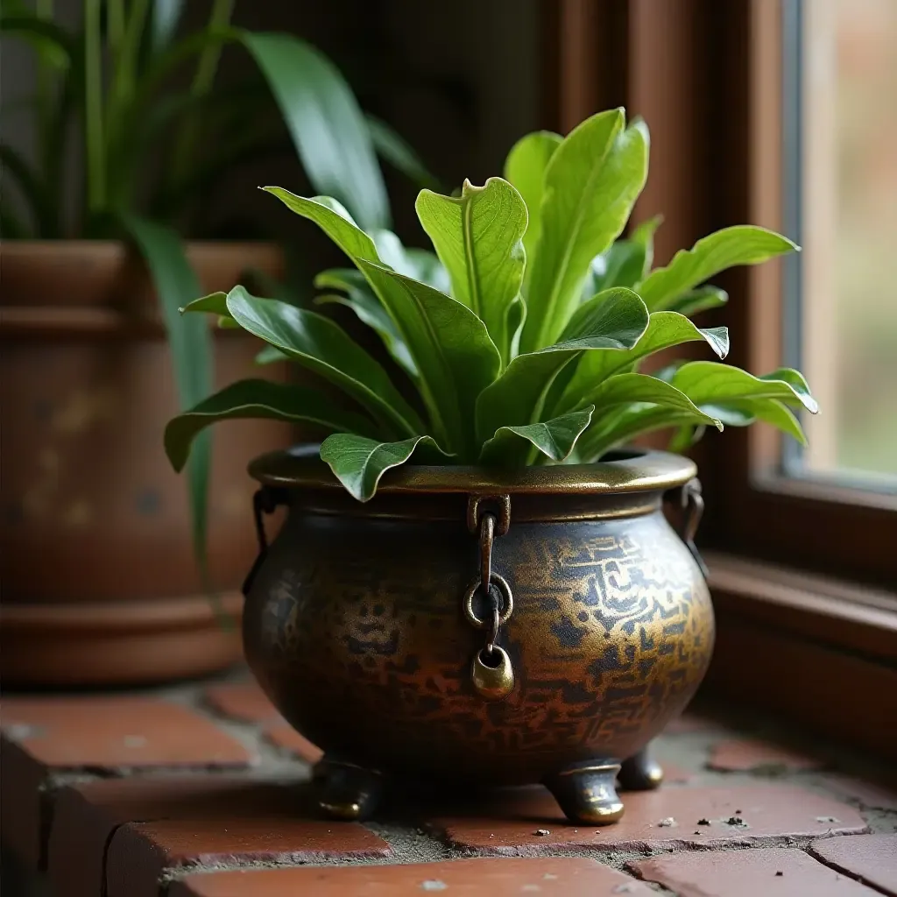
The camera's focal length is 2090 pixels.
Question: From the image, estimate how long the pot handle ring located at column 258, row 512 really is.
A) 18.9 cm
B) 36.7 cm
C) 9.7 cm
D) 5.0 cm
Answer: D

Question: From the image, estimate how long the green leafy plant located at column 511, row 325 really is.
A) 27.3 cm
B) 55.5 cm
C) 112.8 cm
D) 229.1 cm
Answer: A

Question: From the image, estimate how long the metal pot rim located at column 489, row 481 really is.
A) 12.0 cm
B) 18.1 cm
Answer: B

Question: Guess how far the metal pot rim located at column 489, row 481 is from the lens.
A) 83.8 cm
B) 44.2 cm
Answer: A

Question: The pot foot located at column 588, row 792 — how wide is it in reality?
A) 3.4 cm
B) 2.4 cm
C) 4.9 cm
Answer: A

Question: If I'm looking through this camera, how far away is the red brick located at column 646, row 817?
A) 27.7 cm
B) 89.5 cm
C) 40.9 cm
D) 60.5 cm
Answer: B

